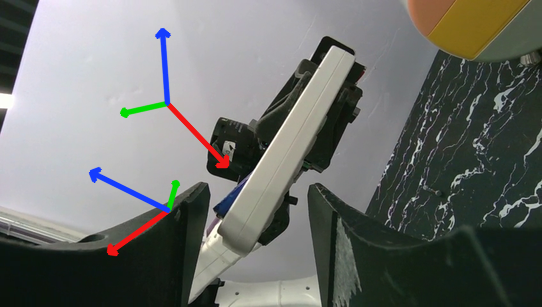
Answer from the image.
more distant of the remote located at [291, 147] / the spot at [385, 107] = The spot at [385, 107].
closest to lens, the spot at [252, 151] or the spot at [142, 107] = The spot at [252, 151].
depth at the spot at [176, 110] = 70 centimeters.
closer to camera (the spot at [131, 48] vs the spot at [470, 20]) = The spot at [470, 20].
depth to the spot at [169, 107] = 70 centimeters.
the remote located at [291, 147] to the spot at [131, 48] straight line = 69 centimeters.
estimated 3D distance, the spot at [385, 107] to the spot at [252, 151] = 53 centimeters.
